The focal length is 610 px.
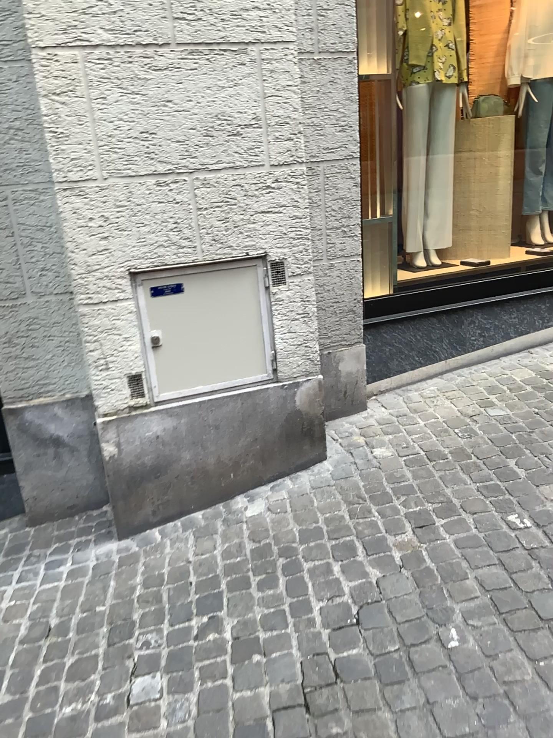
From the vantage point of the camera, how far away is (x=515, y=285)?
3.49m

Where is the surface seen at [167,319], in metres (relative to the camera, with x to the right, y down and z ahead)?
(-0.43, -0.16, 2.43)

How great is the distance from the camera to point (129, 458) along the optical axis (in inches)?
98.7

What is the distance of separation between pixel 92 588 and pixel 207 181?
1583mm

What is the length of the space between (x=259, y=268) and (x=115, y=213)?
23.6 inches

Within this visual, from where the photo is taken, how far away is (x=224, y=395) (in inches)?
101

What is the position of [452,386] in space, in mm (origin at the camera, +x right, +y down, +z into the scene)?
(954, 137, 3312)

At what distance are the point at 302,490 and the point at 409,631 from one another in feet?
2.91

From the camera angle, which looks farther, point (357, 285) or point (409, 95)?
point (409, 95)

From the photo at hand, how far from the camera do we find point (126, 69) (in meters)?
2.16

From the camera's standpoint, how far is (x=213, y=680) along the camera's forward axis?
1.78 meters

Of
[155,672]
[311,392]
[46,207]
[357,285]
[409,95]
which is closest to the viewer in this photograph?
[155,672]

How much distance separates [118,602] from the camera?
2.18 meters

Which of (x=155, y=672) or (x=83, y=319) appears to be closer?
(x=155, y=672)

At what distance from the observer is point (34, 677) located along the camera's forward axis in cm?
193

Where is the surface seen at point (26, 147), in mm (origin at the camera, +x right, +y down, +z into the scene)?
(-955, -819, 2354)

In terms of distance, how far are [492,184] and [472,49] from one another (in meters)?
1.03

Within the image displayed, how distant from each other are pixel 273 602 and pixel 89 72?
1916 mm

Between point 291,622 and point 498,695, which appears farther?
point 291,622

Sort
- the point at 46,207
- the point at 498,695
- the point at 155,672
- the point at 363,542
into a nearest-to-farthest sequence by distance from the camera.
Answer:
1. the point at 498,695
2. the point at 155,672
3. the point at 363,542
4. the point at 46,207

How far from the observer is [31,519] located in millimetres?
2822

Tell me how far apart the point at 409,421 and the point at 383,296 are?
2.25 ft

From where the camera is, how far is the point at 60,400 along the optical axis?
2660 mm
